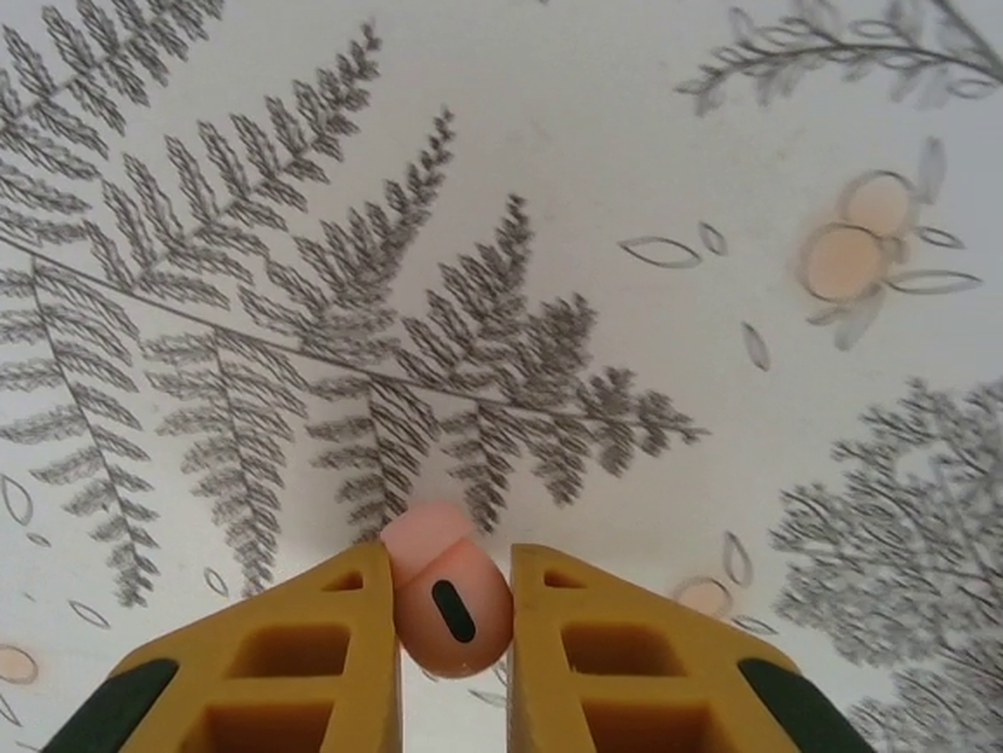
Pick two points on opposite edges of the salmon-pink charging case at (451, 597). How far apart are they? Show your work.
Actual size ~ 2.2 cm
Edge pixels: (435, 502), (464, 675)
Size in the image = sqrt((464 - 435)**2 + (675 - 502)**2) = 175 px
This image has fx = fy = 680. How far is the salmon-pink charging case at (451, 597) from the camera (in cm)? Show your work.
Depth = focal length * actual size / size in the image = 680 * 2.2 / 175 = 8.5 cm
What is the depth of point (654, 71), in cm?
7.7
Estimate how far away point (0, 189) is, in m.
0.09
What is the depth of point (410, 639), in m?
0.09
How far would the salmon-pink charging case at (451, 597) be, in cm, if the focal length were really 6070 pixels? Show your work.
Depth = focal length * actual size / size in the image = 6070 * 2.2 / 175 = 76.3 cm
